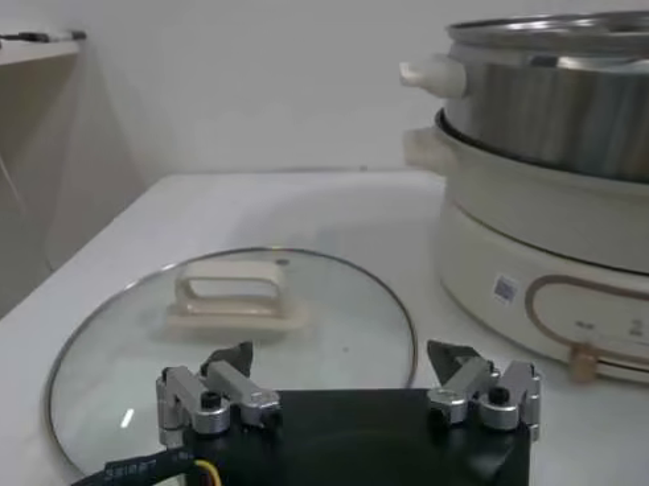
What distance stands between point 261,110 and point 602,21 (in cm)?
44.3

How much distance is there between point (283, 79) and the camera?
64.7cm

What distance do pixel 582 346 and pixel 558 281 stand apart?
1.83 inches

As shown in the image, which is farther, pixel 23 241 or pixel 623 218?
pixel 23 241

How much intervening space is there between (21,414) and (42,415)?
0.65 inches

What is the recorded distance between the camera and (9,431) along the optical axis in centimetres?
28.6

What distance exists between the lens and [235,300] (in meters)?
0.341

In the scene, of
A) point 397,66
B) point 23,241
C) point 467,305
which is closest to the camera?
point 467,305

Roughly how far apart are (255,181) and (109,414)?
17.27 inches

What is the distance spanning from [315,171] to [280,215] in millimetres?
167

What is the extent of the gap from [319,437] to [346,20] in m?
0.592

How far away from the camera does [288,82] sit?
647mm

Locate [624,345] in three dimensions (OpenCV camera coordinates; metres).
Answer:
(0.191, 0.065, 0.276)

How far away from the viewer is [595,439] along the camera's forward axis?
0.873ft

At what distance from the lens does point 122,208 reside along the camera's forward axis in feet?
2.501

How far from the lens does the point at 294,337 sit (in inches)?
14.03

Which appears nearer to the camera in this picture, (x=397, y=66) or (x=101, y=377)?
(x=101, y=377)

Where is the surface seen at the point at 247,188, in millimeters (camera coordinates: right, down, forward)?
(-116, -82, 654)

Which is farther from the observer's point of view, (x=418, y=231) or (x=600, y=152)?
(x=418, y=231)

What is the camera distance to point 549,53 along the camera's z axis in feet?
0.775

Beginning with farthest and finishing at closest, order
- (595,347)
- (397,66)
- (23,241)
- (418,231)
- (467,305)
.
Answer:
(23,241) > (397,66) > (418,231) > (467,305) > (595,347)

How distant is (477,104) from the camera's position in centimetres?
29.8

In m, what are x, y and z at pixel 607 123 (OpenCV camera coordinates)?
(0.149, -0.063, 0.230)
